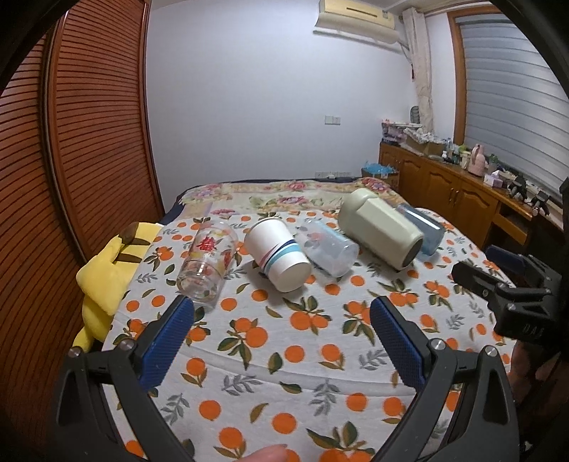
Depth reading at the yellow plush toy at [107, 270]? Use inches. Format: JSON
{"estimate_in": 15.2}
Camera-to-big cream mug at [381, 229] range? Use inches. Format: JSON
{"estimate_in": 11.9}
What distance is the point at [291, 424] from the camera at? Use inches. Format: JSON
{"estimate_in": 5.4}
Give me the range from the camera to the point at [459, 306]. Use inches. Format: JSON
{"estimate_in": 9.1}
What's the as-the-crow-flies distance from the big cream mug at [381, 229] to the yellow plush toy at [107, 270]? Use inches. Format: JSON
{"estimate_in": 22.5}
From the camera, how far is the point at [426, 375]? Use inches. Format: JSON
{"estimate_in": 2.1}
Compare the depth of the point at [439, 231] and the point at [324, 140]; which is closer to the camera? Format: JSON
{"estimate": "point at [439, 231]"}
Depth estimate for the point at [222, 300], please. Use inches. Format: JSON
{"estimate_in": 10.4}
